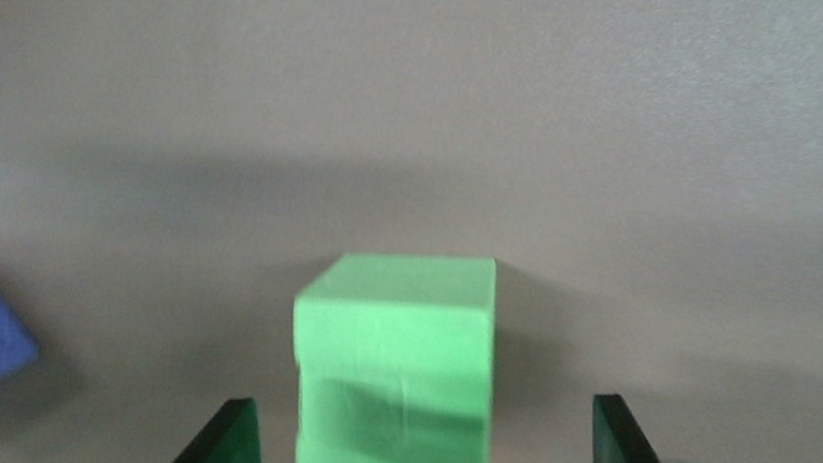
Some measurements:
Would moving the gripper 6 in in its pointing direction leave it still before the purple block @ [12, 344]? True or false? false
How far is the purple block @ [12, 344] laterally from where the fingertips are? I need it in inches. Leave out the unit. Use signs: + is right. -7.2
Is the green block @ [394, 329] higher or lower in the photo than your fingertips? higher
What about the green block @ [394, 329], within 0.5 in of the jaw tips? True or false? false
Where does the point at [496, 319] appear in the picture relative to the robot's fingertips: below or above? above
